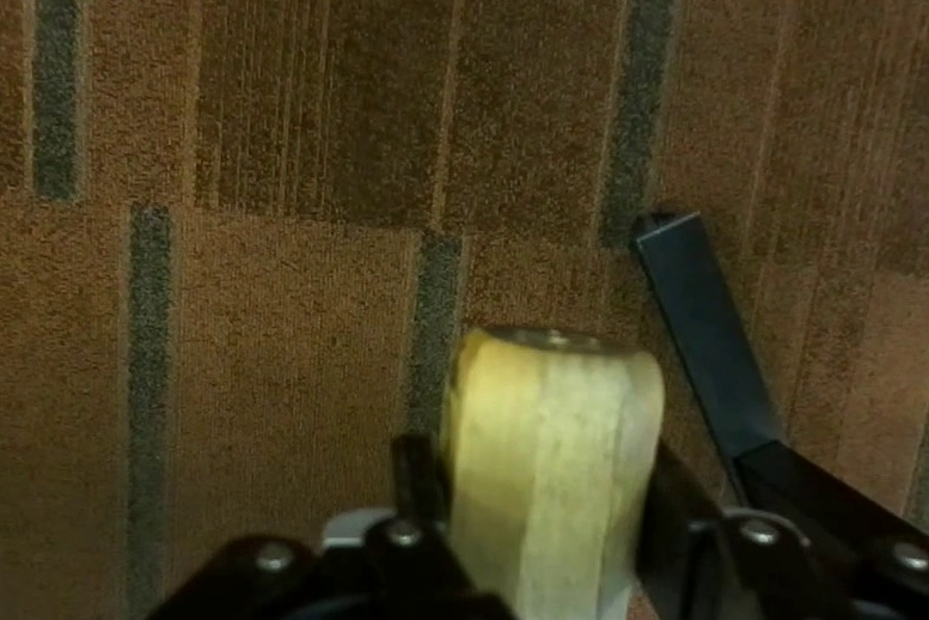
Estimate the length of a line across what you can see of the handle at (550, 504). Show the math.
Physical size ≈ 3.2 cm
Edges: (449, 486), (640, 520)
Size in the image = √((640 - 449)² + (520 - 486)²) = 194 px
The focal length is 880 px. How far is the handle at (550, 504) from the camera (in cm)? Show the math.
Distance = focal length · physical size / size in the image = 880 · 3.2 / 194 = 14.5 cm
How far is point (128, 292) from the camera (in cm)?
102.2
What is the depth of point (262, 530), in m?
1.091
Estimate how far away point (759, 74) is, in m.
0.962
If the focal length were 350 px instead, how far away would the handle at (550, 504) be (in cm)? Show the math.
Distance = focal length · physical size / size in the image = 350 · 3.2 / 194 = 5.8 cm
